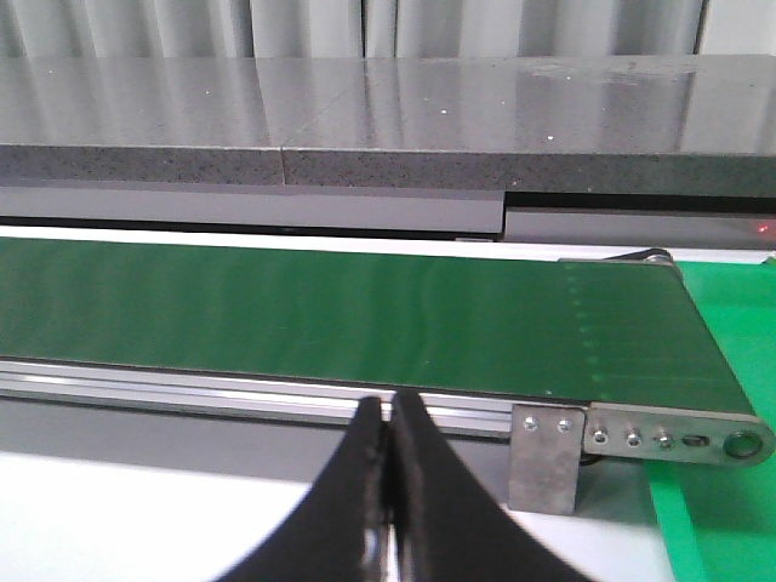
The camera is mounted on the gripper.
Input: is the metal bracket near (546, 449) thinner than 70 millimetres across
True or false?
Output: True
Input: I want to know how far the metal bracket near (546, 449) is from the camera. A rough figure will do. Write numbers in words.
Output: Two hundred ninety-six millimetres
